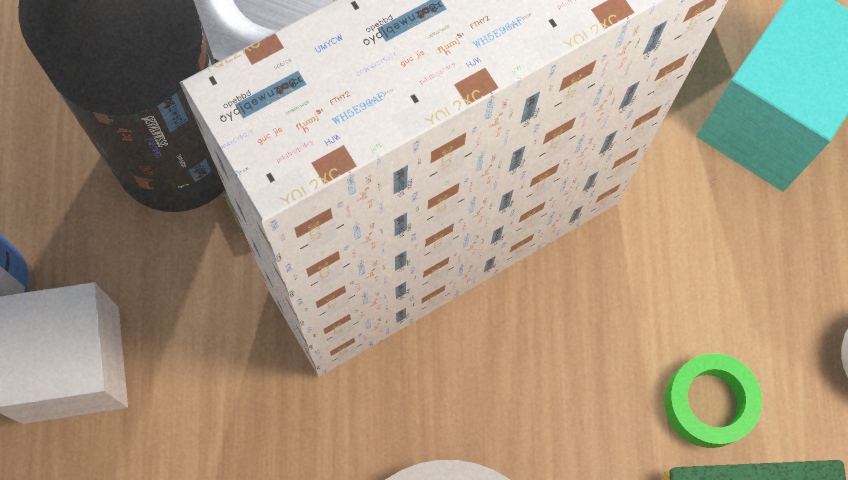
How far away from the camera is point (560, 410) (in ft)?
2.277

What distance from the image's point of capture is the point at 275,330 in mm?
704

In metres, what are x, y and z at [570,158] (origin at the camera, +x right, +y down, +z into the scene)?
(0.067, -0.037, 0.568)

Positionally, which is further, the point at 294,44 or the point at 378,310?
the point at 378,310

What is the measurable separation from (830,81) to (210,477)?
395 mm

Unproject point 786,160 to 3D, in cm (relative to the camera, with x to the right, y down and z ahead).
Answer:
(20.3, -4.4, 69.6)

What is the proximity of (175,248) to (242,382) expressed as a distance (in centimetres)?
8.8

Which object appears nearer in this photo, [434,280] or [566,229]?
[434,280]

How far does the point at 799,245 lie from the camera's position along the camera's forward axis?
2.372 feet

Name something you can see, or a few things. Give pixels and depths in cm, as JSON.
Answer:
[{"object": "box", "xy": [786, 93], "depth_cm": 65.7}]

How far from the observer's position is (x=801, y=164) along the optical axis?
0.690 metres

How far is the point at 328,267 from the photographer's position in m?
0.506

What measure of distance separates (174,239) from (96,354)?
10.1cm

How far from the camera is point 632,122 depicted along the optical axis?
1.876ft

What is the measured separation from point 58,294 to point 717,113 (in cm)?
37.2

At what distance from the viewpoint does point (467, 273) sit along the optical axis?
26.31 inches

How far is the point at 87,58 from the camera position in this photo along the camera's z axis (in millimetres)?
532

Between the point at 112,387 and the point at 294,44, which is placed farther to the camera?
the point at 112,387
